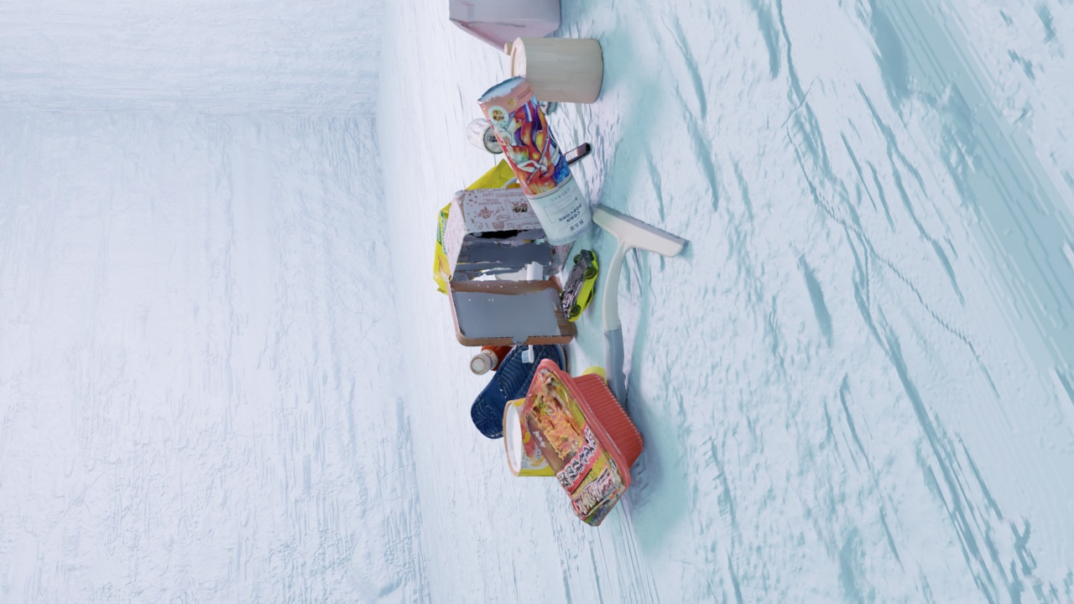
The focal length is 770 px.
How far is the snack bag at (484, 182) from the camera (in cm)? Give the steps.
Edge pixels: (509, 166), (433, 280)
Actual span parallel to the image plane ≈ 24.2 cm
Span in pixels = √((509 - 433)² + (280 - 166)²) = 137 px
Depth = focal length × actual span / span in pixels = 770 × 24.2 / 137 = 136.0 cm
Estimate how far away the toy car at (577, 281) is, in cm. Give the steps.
Edge pixels: (592, 251), (568, 320)
Actual span parallel to the image plane ≈ 10.1 cm
Span in pixels = √((592 - 568)² + (320 - 251)²) = 73 px
Depth = focal length × actual span / span in pixels = 770 × 10.1 / 73 = 106.5 cm
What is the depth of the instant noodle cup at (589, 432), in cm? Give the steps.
Edge pixels: (533, 376), (627, 488)
Actual span parallel to the image plane ≈ 18.3 cm
Span in pixels = √((627 - 533)² + (488 - 376)²) = 146 px
Depth = focal length × actual span / span in pixels = 770 × 18.3 / 146 = 96.5 cm
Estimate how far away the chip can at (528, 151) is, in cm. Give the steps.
Edge pixels: (499, 83), (576, 239)
Actual span parallel to the image plane ≈ 22.5 cm
Span in pixels = √((576 - 499)² + (239 - 83)²) = 174 px
Depth = focal length × actual span / span in pixels = 770 × 22.5 / 174 = 99.6 cm
